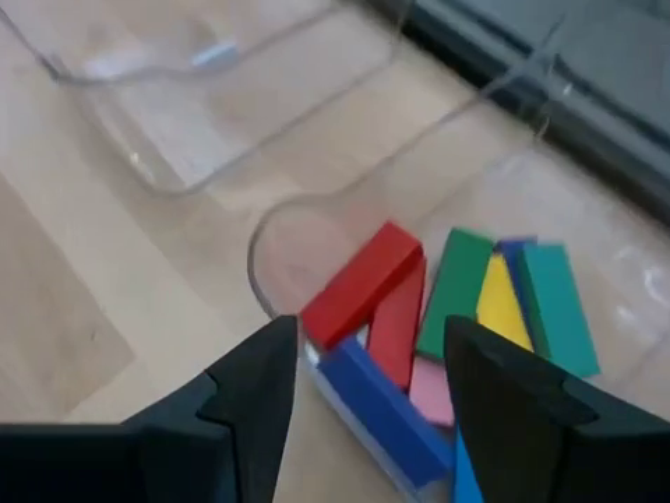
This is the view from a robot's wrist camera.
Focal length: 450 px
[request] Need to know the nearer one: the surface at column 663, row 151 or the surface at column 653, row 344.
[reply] surface at column 653, row 344
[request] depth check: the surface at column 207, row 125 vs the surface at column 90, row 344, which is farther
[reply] surface at column 207, row 125
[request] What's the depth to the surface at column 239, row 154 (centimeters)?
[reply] 31.3
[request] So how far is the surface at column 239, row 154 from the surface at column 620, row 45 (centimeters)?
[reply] 31.8
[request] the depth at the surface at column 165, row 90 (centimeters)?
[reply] 33.6
